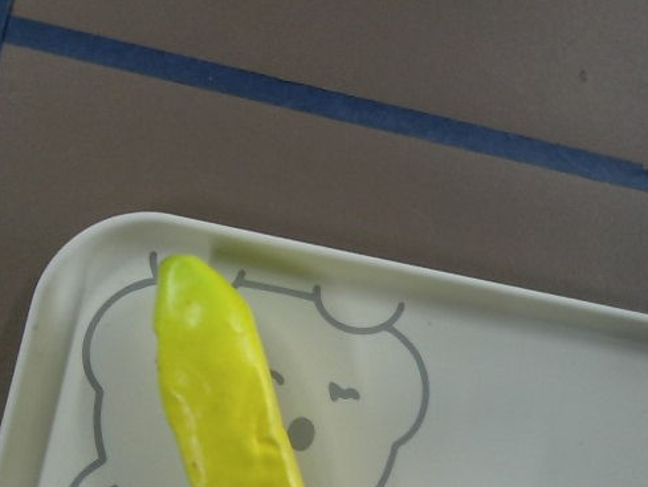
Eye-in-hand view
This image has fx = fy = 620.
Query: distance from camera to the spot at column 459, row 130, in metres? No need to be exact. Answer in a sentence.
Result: Along the camera's viewing axis, the spot at column 459, row 130 is 0.22 m out.
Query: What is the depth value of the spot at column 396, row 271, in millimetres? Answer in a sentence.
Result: From where the picture was taken, the spot at column 396, row 271 is about 203 mm away.
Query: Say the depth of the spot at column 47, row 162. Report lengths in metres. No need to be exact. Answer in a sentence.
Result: Along the camera's viewing axis, the spot at column 47, row 162 is 0.20 m out.
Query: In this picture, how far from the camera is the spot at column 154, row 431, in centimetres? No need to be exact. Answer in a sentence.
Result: The spot at column 154, row 431 appears at a camera distance of 19 cm.
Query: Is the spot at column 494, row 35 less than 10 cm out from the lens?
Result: no
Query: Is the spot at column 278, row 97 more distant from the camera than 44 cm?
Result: no
